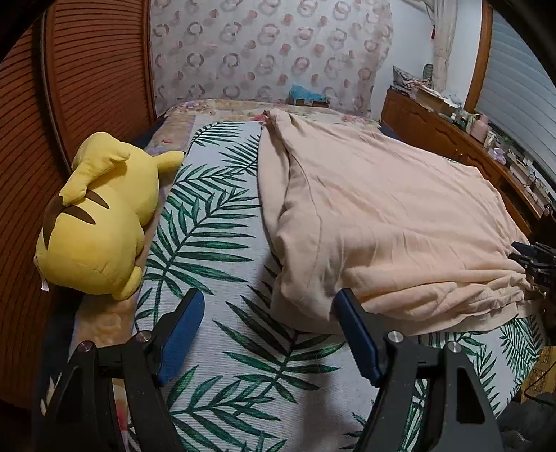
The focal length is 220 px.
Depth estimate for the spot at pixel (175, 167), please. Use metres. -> roughly 0.548 metres
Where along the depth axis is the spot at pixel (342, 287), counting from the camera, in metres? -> roughly 0.120 metres
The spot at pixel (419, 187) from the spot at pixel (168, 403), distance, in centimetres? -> roughly 34.5 centimetres
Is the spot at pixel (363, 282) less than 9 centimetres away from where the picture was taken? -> no
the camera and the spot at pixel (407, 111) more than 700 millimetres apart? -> yes
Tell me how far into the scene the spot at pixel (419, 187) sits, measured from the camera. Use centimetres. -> roughly 26.0 centimetres
